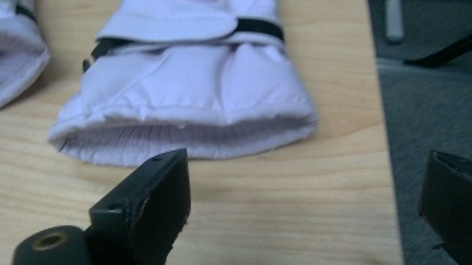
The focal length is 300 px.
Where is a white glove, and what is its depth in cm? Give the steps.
Position in the image: (191, 85)
Opposite edges: (83, 77), (298, 77)
Apparent size = 298 - 83 = 215 px
Actual size ≈ 9.9 cm
Depth = focal length × actual size / apparent size = 300 × 9.9 / 215 = 13.8 cm
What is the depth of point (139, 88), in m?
0.125
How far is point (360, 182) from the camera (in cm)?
13.7
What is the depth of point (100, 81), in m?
0.132
